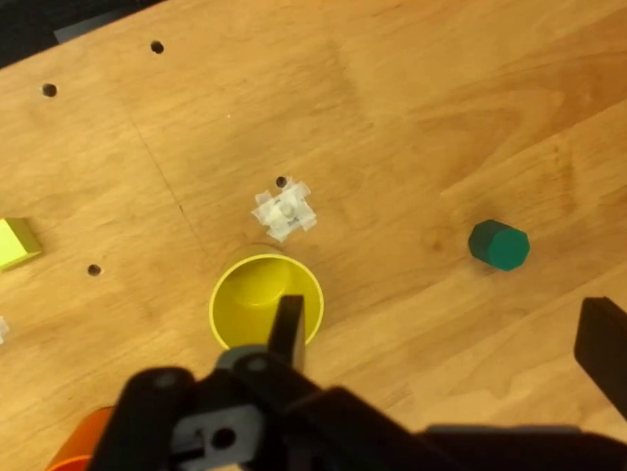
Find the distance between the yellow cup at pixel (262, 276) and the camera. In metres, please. 0.424 metres.
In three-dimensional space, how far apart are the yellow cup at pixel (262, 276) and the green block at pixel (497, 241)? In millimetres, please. 199 millimetres.
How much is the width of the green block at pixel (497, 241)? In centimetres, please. 5.0 centimetres.
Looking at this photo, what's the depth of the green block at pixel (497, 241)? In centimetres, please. 42.9 centimetres.
